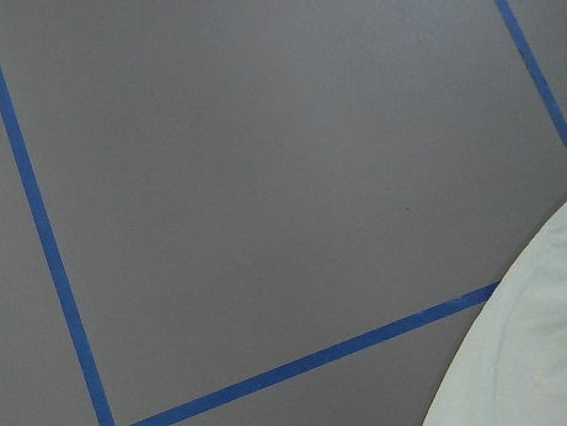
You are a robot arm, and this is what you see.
- How far are the spot at pixel (x=408, y=17) and the spot at pixel (x=73, y=27) from each other (cm)? Just the number.
= 26.6
- Report the depth value at the spot at pixel (x=73, y=27). Measure in cm. Just the number.
= 44.2
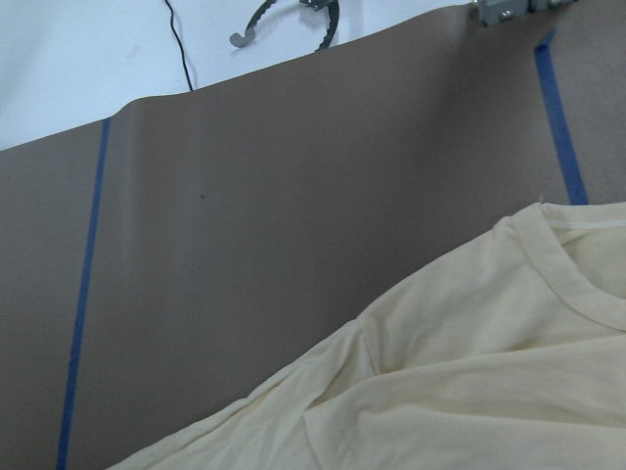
- How far are the spot at pixel (x=158, y=82) and the spot at pixel (x=506, y=276) from each other (cm)? Just the number.
= 52.4
- Report the depth value at the spot at pixel (x=21, y=114). Measure in cm. Just the number.
= 70.7
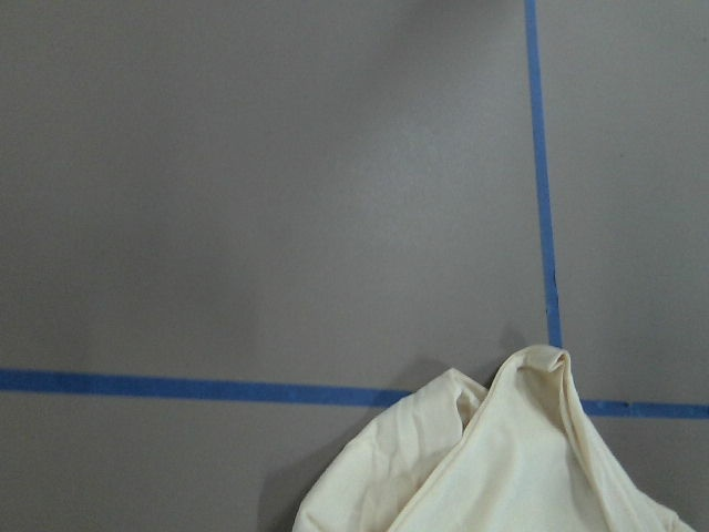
- How far are the spot at pixel (x=258, y=421) and the spot at pixel (x=140, y=313) from each other (cm)? Just the number.
= 7.7
- Report the depth value at the spot at pixel (x=140, y=313). Measure in cm. Just the number.
= 24.4
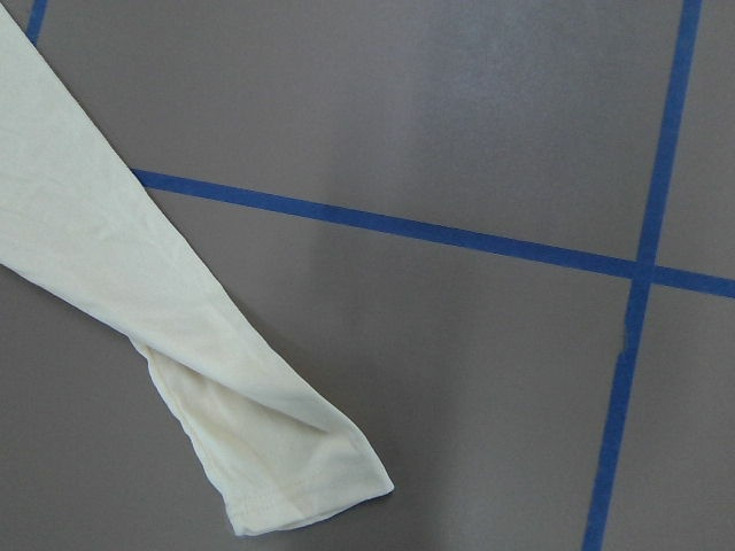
- How far are the spot at pixel (x=187, y=194) and the spot at pixel (x=310, y=386) from each other (cm)? Just the number.
= 14.0
- Report the depth value at the spot at pixel (x=310, y=386). Measure in cm. Just the number.
= 29.1
